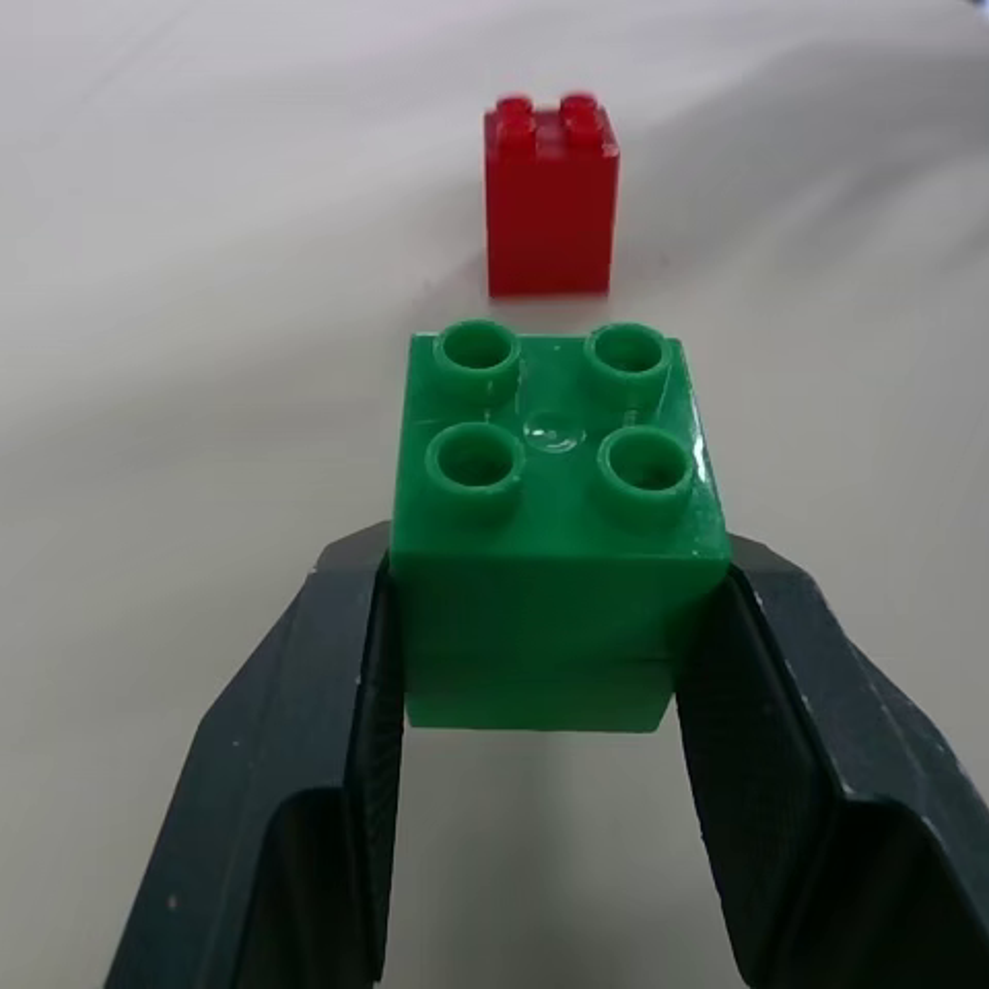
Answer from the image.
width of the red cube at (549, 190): 1.3 inches
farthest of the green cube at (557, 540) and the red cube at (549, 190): the red cube
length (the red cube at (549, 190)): 2.0 inches
